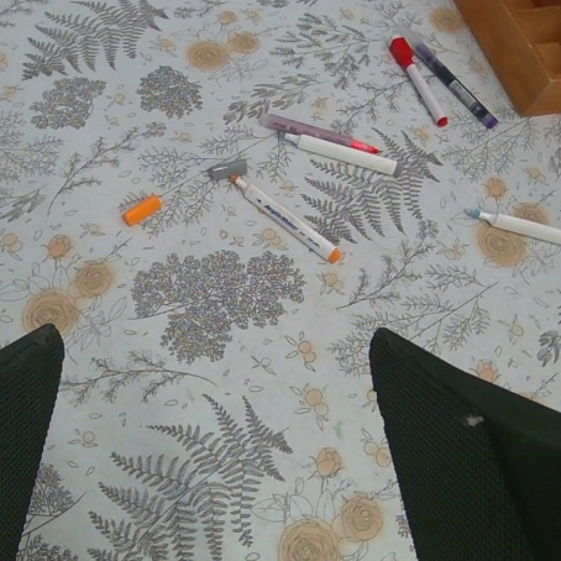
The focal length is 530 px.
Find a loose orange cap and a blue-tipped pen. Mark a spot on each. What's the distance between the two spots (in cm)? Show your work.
Loose orange cap: at (141, 210), depth ≈ 41.8 cm
Blue-tipped pen: at (539, 231), depth ≈ 43.9 cm
Gap in the image plane ≈ 32.7 cm
Depth gap = 43.9 − 41.8 = 2.1 cm
Distance = √(gap in the image plane² + depth gap²) = √(32.7² + 2.1²) = 32.8 cm
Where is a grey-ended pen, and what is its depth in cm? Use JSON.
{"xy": [344, 153], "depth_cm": 45.8}
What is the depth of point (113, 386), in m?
0.367
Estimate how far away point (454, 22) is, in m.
0.556
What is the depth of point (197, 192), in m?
0.439
